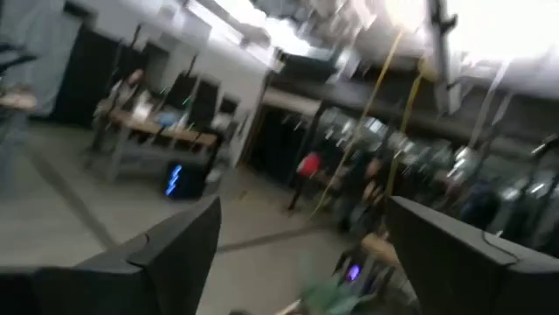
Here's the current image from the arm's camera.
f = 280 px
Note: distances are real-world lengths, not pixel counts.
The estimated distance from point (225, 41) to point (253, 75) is 76 cm.
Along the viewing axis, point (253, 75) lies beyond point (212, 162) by 126 cm.
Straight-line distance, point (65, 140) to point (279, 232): 340 cm.
